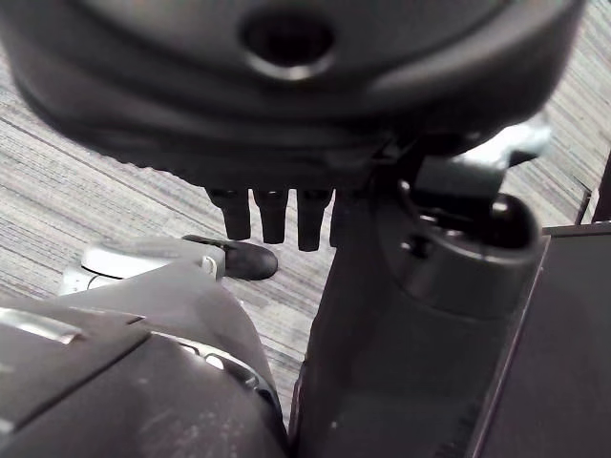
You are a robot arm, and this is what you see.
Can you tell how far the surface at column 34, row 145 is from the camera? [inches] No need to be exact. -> That's 20 in.
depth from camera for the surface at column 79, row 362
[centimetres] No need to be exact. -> Looks like 7 cm.
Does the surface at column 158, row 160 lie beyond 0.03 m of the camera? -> Yes.
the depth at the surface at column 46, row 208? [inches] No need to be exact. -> The surface at column 46, row 208 sits about 20 in away.
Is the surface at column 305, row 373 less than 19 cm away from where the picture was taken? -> Yes.
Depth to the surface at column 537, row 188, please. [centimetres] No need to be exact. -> It's roughly 79 cm from the lens.
